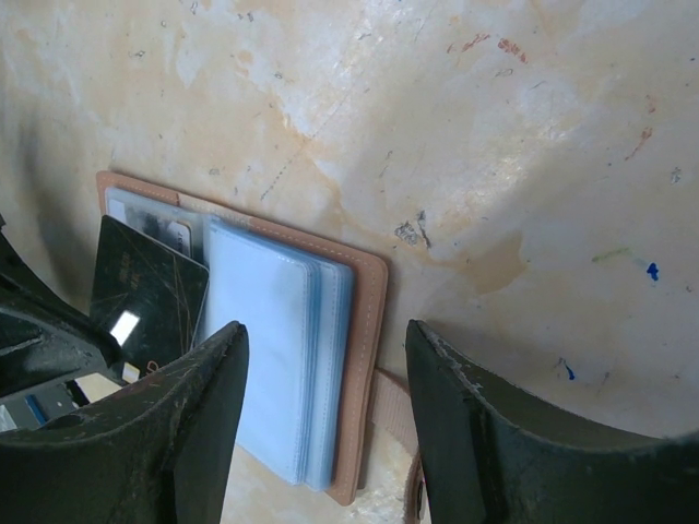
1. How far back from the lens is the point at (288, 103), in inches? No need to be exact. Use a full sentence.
The z-distance from the camera to the point at (288, 103) is 6 in.
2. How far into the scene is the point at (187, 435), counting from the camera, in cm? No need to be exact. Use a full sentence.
The point at (187, 435) has a depth from the camera of 9 cm.
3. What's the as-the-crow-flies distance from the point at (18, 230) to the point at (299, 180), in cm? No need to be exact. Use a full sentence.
The actual distance between the point at (18, 230) and the point at (299, 180) is close to 25 cm.
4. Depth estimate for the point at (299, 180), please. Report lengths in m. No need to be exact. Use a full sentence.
Along the camera's viewing axis, the point at (299, 180) is 0.16 m out.
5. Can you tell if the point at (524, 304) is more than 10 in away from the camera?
No
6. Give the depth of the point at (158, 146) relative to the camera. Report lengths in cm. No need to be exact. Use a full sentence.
The point at (158, 146) sits 20 cm from the camera.
